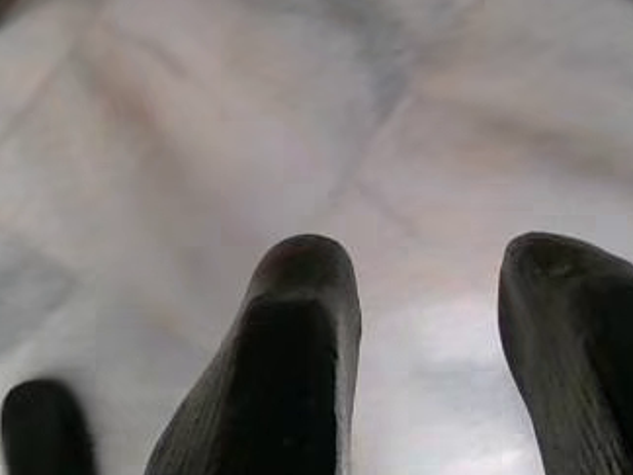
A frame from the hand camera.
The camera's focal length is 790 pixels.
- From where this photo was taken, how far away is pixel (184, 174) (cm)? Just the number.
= 69.7
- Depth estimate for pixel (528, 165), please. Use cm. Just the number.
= 68.7
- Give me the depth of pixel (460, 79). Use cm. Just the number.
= 70.2
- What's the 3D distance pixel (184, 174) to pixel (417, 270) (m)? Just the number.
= 0.220
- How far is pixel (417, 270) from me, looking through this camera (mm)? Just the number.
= 674
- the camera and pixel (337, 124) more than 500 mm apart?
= Yes
